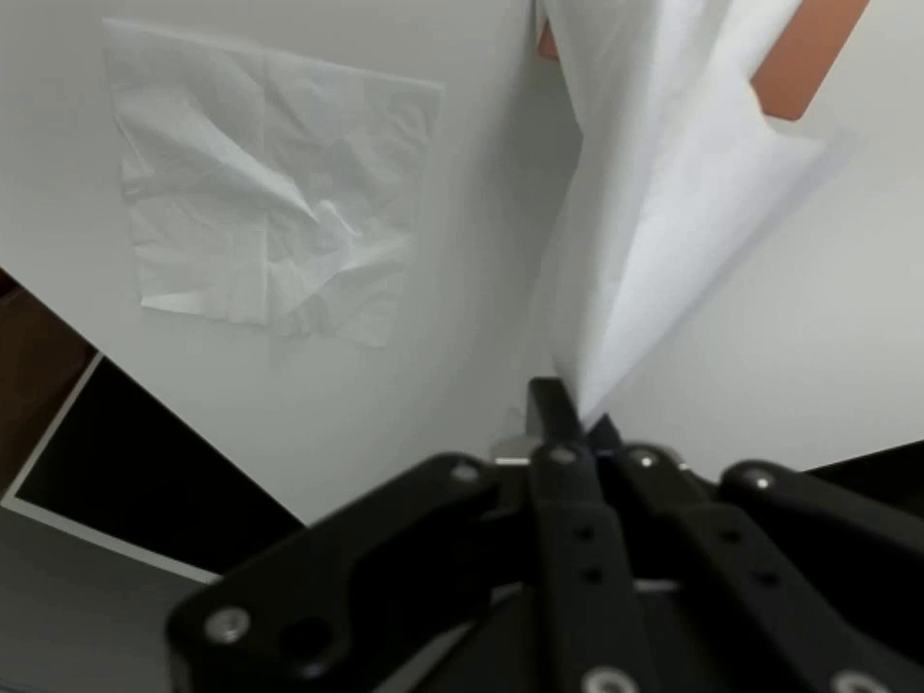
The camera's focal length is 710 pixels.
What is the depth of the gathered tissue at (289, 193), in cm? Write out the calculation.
Physical size ≈ 20.4 cm
Edge pixels: (122, 163), (416, 216)
Size in the image = sqrt((416 - 122)^2 + (216 - 163)^2) = 299 px
Distance from the camera = focal length * physical size / size in the image = 710 * 20.4 / 299 = 48.4 cm
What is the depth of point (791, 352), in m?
0.544
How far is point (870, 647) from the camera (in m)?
0.075
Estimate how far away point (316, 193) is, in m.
0.488
